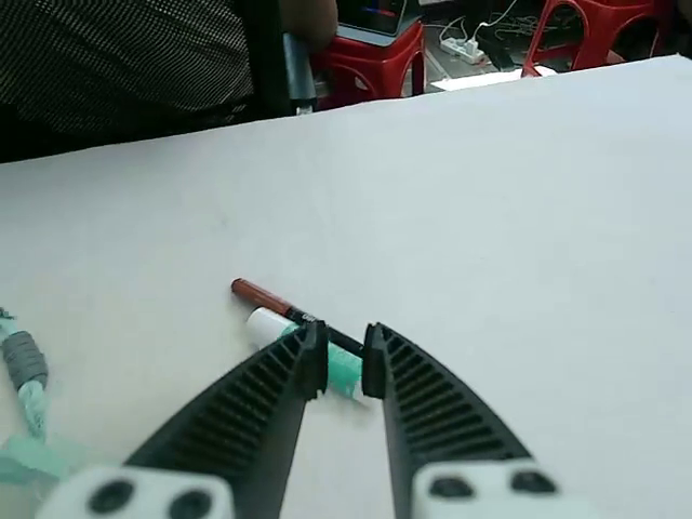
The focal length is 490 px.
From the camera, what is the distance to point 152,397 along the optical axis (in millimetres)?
264

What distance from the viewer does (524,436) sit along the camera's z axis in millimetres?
247

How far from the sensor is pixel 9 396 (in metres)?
0.267

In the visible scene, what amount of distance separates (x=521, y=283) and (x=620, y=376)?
0.253ft

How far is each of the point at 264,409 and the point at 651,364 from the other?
256mm

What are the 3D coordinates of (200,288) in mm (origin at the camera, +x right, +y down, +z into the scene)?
(-100, 18, 312)

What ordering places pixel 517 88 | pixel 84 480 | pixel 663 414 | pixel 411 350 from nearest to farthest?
pixel 84 480 < pixel 411 350 < pixel 663 414 < pixel 517 88

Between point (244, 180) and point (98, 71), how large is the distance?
213 mm

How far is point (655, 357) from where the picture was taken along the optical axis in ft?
0.914

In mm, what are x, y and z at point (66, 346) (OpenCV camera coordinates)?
(-170, 51, 286)

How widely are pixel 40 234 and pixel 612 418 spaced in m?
0.382

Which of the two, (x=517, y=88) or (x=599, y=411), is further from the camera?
(x=517, y=88)

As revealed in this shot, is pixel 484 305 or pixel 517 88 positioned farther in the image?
pixel 517 88

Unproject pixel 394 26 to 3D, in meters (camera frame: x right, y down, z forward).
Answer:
(0.087, -0.544, 1.141)

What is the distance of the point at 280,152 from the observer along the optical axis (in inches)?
15.91

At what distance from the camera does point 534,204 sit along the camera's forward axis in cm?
36.8

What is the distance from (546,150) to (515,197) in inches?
2.72

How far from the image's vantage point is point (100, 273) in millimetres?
322

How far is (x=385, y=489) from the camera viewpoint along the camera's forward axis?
0.231 meters

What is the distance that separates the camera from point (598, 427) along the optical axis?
24.9 cm

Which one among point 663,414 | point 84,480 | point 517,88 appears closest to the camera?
point 84,480

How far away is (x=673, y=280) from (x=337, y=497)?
0.825 ft

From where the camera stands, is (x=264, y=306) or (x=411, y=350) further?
(x=264, y=306)
